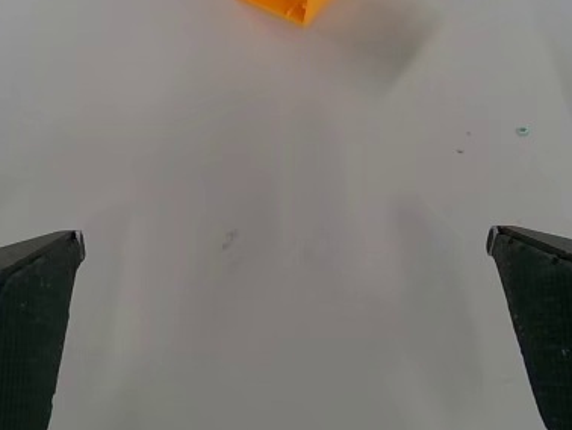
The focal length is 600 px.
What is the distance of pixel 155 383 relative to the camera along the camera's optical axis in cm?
12.8

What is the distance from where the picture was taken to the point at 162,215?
6.24 inches

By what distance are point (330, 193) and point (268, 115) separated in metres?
0.034

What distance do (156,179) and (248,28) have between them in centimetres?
7.4

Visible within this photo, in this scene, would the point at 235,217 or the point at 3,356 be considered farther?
the point at 235,217

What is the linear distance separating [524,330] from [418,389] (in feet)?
0.163

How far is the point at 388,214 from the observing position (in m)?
0.170

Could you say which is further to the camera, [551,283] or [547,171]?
[547,171]

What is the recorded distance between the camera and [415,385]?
0.456 feet

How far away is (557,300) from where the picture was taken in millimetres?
84

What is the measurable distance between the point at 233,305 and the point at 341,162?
0.190ft

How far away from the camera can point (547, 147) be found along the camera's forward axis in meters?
0.196

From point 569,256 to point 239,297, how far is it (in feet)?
0.276

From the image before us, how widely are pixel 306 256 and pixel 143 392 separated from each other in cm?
5.5

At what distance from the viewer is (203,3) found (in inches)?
8.34

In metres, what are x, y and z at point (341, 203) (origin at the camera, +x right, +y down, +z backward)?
(0.016, -0.003, -0.170)

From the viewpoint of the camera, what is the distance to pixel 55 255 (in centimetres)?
9.2

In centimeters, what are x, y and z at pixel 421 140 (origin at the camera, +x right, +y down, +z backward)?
(4.3, -2.4, -19.0)

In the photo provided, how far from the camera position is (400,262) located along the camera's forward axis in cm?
16.0

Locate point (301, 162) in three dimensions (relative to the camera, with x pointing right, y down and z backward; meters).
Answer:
(0.005, -0.015, -0.177)

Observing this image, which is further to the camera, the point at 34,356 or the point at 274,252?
the point at 274,252
